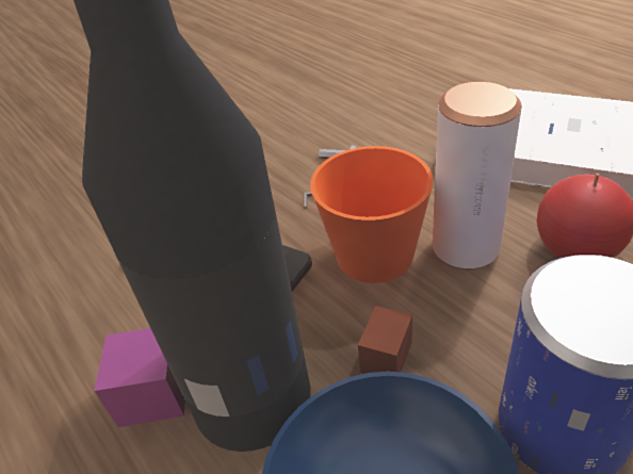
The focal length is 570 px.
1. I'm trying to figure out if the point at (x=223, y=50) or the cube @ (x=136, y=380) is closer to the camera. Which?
cube @ (x=136, y=380)
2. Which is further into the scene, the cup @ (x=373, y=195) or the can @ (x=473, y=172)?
cup
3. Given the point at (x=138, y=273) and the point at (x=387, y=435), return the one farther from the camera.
point at (x=387, y=435)
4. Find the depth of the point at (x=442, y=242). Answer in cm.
42.2
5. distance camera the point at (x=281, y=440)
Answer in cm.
31.2
